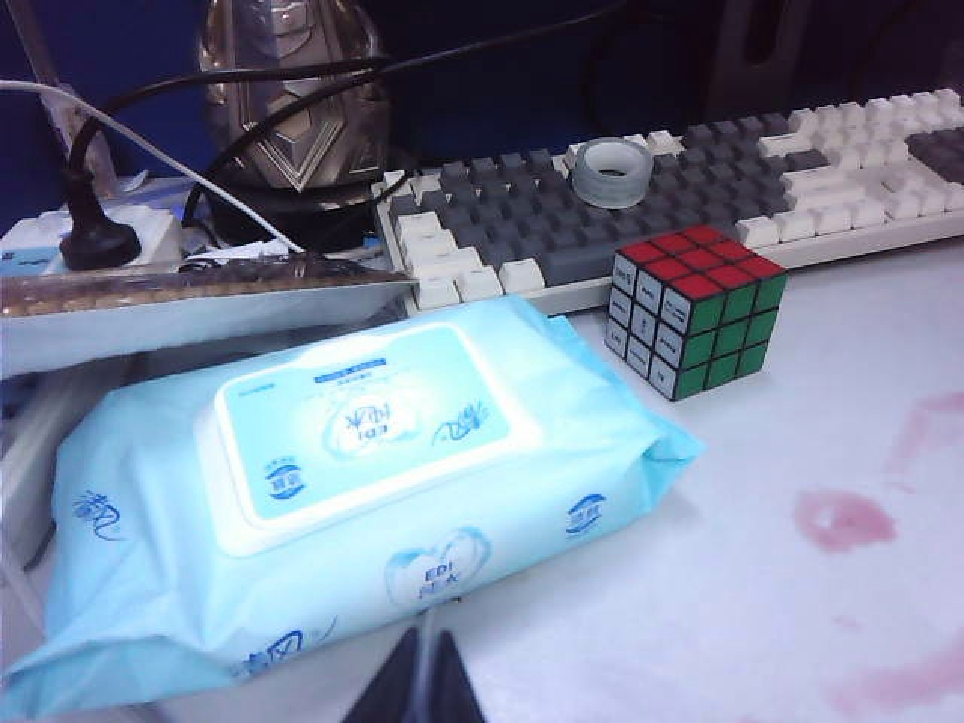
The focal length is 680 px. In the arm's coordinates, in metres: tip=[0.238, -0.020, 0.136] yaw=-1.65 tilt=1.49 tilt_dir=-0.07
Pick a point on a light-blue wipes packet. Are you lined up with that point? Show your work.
Light-blue wipes packet: pixel (354, 488)
Where the gripper would land, going straight down: below the picture
Error right in the picture ≈ -0.041 m
Error up in the picture ≈ 0.100 m
Picture right, in the arm's axes = (cos(yaw), sin(yaw)) = (cos(-1.65), sin(-1.65)) = (-0.079, -0.997)
Picture up, in the arm's axes = (-sin(yaw), cos(yaw)) = (0.997, -0.079)
Move = error right * picture right + error up * picture up = -0.041 * (-0.079, -0.997) + 0.100 * (0.997, -0.079) = (0.103, 0.033) m
New position = tip + move = (0.238, -0.020) + (0.103, 0.033) = (0.341, 0.013) m
Distance to move = sqrt(0.103^2 + 0.033^2) = 0.108 m
Lined up (within 0.02 m)? 0.108 >= 0.02, so no
